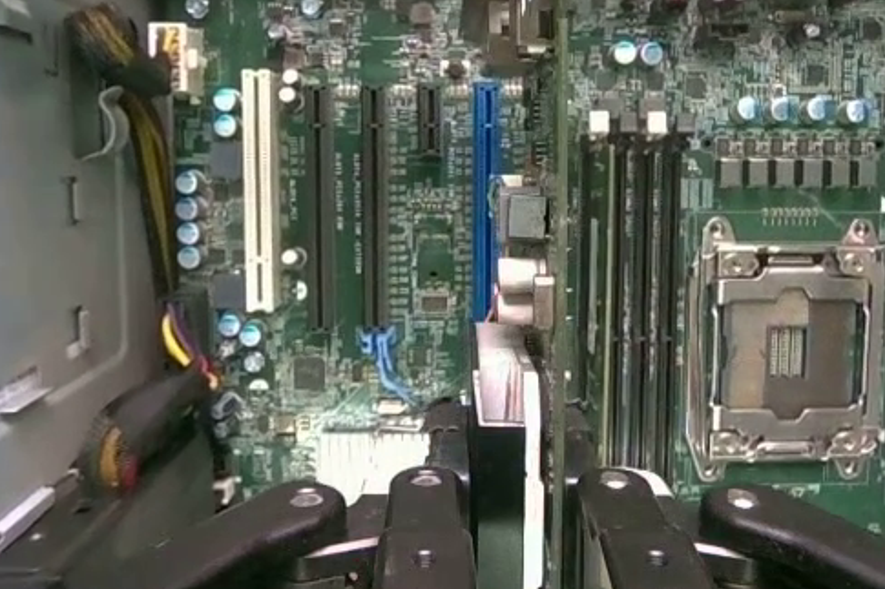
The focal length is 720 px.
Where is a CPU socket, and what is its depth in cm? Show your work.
Location: (783, 372)
Endpoints: (783, 459), (786, 242)
Apparent span = √((786 - 783)² + (459 - 242)²) = 217 px
Real span ≈ 8.4 cm
Distance from the camera = focal length × real span / apparent span = 720 × 8.4 / 217 = 27.9 cm
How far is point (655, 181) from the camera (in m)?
0.27
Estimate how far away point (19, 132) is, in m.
0.18
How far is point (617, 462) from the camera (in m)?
0.27
